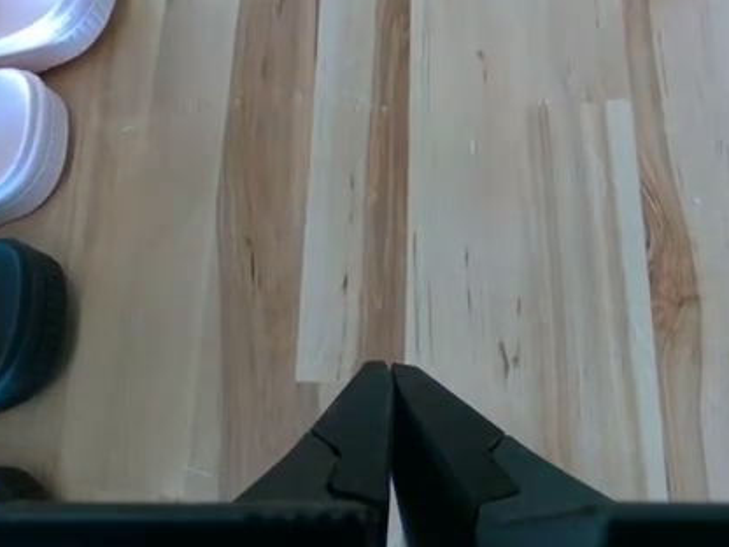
Where along the depth axis is the spot at (580, 283), counting from the camera? Answer in cm. Reply in plain English. Estimated at 21.3 centimetres.
How far is the spot at (121, 109) from me, looking through this camera? Answer in cm. Reply in plain English. It's about 28.8 centimetres away.
Say which is more distant from the camera: the spot at (81, 279) or the spot at (705, 337). Reply in plain English. The spot at (81, 279) lies farther out.
What's the camera depth reading for the spot at (11, 481)? Answer in cm. Reply in plain English. Maybe 23.2 centimetres.
distance from camera to the spot at (272, 156)? Answer in cm. Reply in plain English. Somewhere near 25.9 centimetres.
the spot at (35, 144) further than 11 centimetres from cam Yes
